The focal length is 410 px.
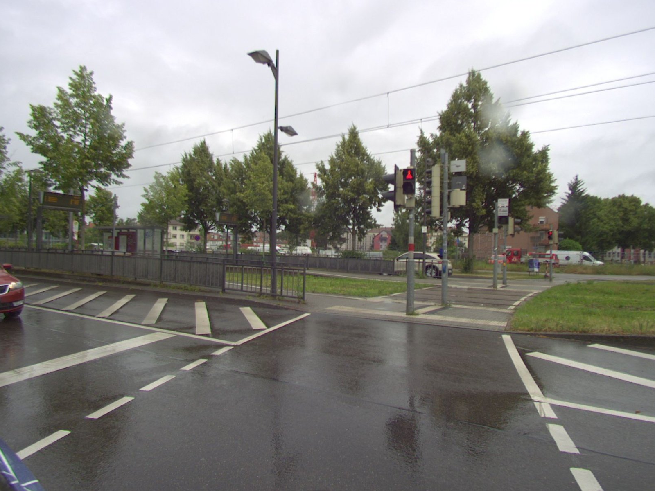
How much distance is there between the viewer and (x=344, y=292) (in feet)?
45.1

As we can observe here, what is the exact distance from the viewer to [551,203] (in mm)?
30788

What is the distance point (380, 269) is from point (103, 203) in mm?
26974

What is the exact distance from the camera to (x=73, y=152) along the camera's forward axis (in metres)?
15.4

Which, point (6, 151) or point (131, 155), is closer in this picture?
point (131, 155)

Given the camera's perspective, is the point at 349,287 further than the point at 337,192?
No

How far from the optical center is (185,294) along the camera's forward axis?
11.4 meters

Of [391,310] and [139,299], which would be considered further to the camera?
[139,299]

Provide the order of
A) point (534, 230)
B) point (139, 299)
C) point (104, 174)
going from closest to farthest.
1. point (139, 299)
2. point (104, 174)
3. point (534, 230)

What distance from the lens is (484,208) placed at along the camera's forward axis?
3041cm

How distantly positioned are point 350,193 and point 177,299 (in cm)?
2456

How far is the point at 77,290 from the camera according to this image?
13527mm

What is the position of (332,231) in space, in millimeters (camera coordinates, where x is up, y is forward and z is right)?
(1249, 38157, 432)

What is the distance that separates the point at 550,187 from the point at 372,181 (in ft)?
43.8

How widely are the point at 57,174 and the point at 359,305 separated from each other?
13088 mm

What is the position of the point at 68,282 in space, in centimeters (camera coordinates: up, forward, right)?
(-133, 1481, -949)

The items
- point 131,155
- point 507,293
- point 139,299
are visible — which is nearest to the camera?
point 139,299

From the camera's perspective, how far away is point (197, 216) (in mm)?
48985

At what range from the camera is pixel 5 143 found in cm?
2191

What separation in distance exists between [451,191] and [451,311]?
3.13 metres

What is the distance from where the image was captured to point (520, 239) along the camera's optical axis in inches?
3169

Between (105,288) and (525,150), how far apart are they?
89.5 feet

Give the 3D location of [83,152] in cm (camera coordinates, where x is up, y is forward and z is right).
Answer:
(367, 1650, -996)
